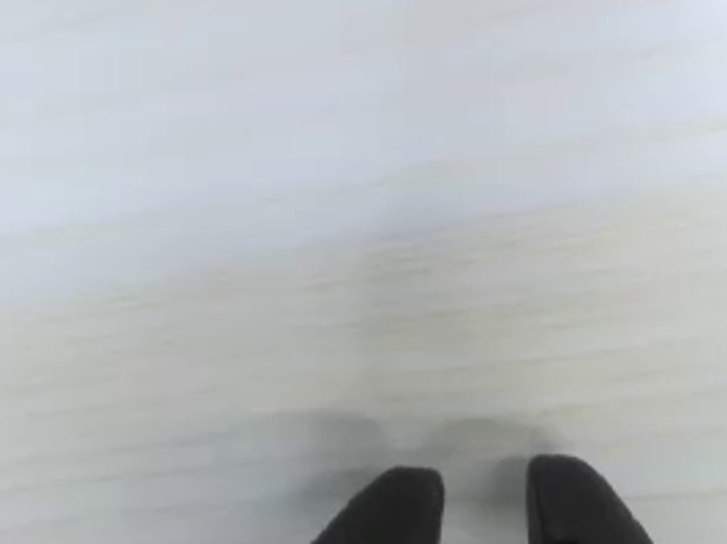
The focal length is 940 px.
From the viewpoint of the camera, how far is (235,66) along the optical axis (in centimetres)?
12.1

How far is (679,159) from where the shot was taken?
116 millimetres

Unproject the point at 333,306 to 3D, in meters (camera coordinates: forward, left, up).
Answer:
(0.123, 0.004, -0.004)

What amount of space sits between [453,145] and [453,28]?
15 millimetres

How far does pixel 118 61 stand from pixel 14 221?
0.086ft

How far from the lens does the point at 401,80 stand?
11.9cm

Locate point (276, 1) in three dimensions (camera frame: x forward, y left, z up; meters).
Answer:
(0.120, 0.011, 0.035)

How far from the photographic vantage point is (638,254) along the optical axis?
0.386ft

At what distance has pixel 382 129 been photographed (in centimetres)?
12.0

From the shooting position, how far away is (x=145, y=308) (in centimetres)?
12.6

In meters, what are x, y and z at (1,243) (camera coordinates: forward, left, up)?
(0.128, 0.049, 0.004)

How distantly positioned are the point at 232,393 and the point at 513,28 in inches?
2.34

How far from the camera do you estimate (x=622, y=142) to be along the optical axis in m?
0.117

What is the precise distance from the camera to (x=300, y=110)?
12.1 centimetres

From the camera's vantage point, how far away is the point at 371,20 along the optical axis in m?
0.119
